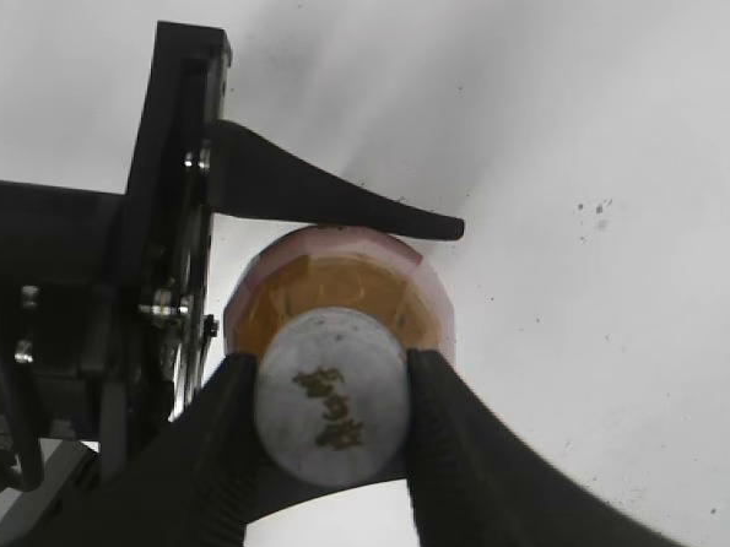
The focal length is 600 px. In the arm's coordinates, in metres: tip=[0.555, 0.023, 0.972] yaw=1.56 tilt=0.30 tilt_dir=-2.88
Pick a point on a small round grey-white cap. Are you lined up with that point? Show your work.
Small round grey-white cap: at (334, 395)
Spot straight below the gripper: (334, 398)
Gap right in the image ~ 0.001 m
Gap up in the image ~ 0.006 m
Image right, in the arm's axes = (cos(yaw), sin(yaw)) = (cos(1.56), sin(1.56)) = (0.011, 1.000)
Image up, in the arm's axes = (-sin(yaw), cos(yaw)) = (-1.000, 0.011)
Move = gap right * image right + gap up * image up = 0.001 * (0.011, 1.000) + 0.006 * (-1.000, 0.011) = (-0.006, 0.001) m
Goal = tip + move = (0.555, 0.023) + (-0.006, 0.001) = (0.549, 0.024) m
Length of the move = sqrt((-0.006)**2 + 0.001**2) = 0.006 m
Lined up (within 0.02 m)? 0.006 < 0.02, so yes
